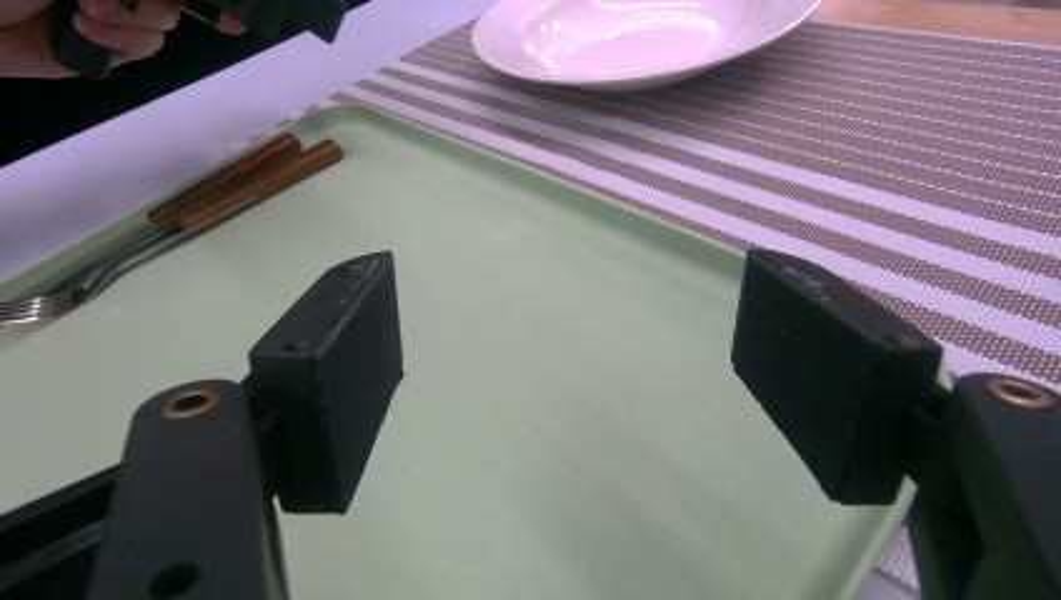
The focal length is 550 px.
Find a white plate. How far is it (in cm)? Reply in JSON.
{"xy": [591, 43], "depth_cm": 37.2}
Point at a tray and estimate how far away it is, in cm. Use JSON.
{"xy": [586, 473], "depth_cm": 16.5}
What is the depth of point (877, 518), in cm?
13.8
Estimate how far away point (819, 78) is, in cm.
30.3
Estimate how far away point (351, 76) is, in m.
0.44
